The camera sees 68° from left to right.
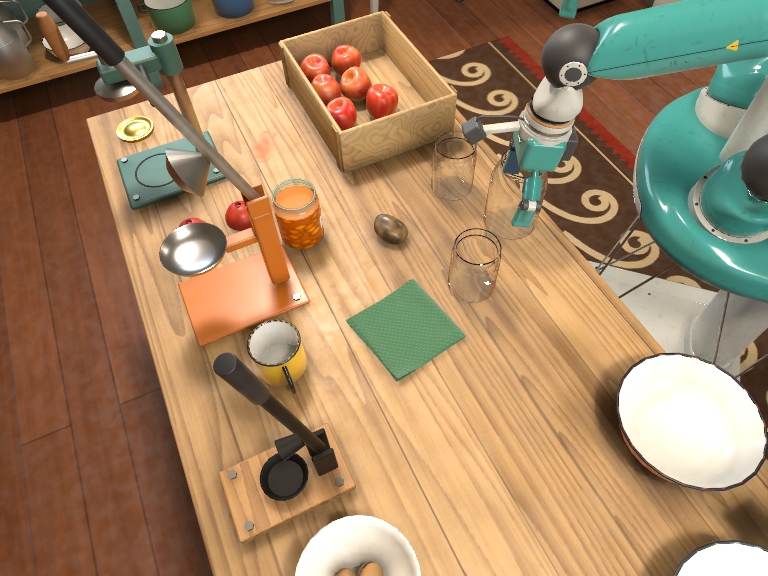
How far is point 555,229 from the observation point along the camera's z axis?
112.6 centimetres

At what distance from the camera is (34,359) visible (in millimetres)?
1898

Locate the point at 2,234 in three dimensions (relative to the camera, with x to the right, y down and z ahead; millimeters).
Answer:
(-1479, -207, 2208)

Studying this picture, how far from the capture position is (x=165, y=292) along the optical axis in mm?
1065

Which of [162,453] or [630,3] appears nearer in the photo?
[162,453]

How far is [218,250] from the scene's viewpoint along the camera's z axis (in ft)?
3.032

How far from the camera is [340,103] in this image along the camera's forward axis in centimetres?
124.9

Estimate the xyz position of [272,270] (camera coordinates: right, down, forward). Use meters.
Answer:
(-0.199, -0.031, 1.018)

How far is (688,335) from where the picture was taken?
63.22 inches

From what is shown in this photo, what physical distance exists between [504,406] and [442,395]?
0.101 metres

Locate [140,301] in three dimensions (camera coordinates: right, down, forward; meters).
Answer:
(-0.451, 0.025, 1.055)

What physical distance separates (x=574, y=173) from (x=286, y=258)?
1600 millimetres

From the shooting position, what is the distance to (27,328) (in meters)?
1.966

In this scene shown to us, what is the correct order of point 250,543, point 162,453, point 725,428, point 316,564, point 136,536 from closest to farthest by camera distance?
1. point 316,564
2. point 250,543
3. point 725,428
4. point 136,536
5. point 162,453

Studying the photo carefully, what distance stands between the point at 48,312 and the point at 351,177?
1.395 metres

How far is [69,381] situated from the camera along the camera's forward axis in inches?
72.82

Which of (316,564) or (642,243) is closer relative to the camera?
(316,564)

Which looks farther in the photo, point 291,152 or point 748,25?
point 291,152

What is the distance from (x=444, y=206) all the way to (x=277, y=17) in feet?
7.626

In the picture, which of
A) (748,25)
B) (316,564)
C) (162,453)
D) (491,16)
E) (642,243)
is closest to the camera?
(748,25)

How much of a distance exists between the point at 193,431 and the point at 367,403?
0.925 feet

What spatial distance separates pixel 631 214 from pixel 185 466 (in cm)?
188.9

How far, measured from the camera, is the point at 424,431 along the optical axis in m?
0.903
